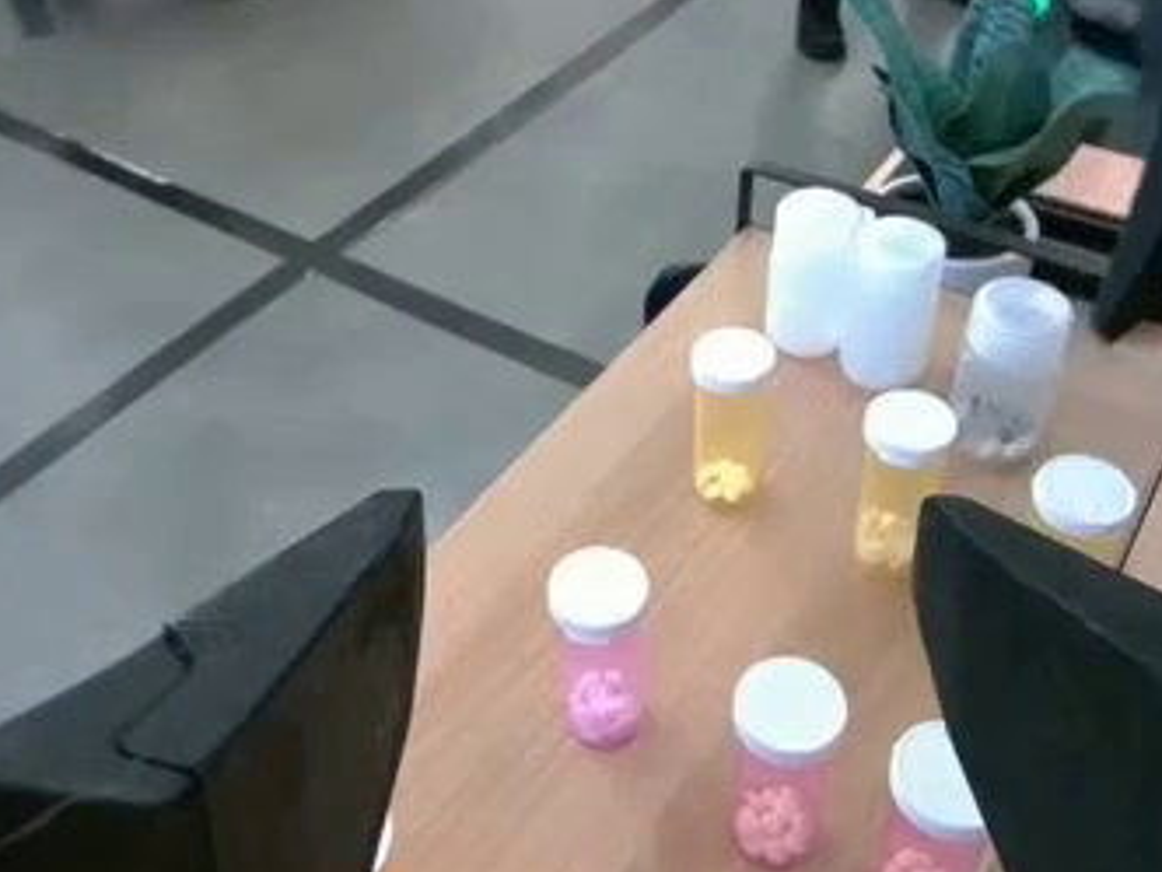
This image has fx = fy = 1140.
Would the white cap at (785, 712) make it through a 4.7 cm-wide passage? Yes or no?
Yes.
